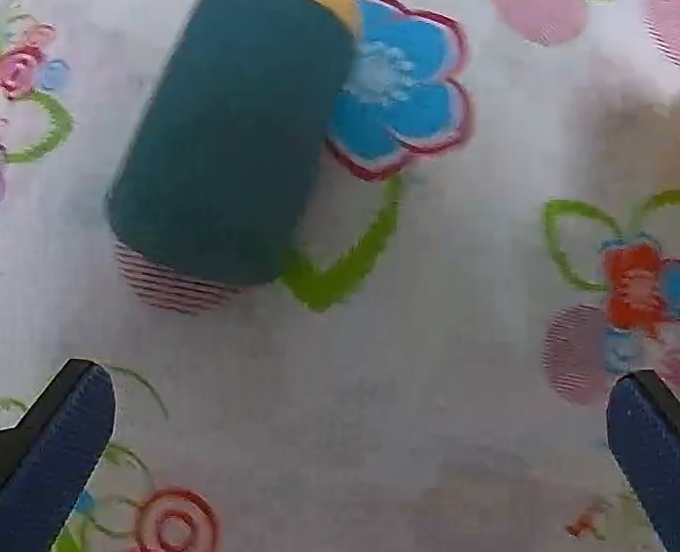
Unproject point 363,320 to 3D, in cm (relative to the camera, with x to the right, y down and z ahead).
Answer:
(0.9, 1.7, 22.7)

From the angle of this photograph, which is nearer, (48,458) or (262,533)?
(48,458)

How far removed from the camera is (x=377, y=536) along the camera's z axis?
0.204 metres

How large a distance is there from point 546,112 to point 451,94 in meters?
0.044

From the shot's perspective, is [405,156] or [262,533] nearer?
[262,533]

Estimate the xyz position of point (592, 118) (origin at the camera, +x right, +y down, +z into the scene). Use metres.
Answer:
(0.115, -0.069, 0.254)

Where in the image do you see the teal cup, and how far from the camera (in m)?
(229, 135), 0.189 m

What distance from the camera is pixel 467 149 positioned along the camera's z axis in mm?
248

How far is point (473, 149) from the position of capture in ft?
0.814

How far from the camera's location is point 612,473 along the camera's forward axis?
210 millimetres

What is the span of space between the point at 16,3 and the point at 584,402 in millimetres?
330

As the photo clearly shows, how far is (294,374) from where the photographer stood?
220 mm

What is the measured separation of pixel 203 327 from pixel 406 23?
0.165m

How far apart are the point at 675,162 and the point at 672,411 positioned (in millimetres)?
195

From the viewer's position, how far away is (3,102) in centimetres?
25.0

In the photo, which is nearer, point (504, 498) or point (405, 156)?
point (504, 498)

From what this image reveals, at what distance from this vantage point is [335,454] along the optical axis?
21.2 cm

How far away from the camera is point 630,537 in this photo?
202 mm
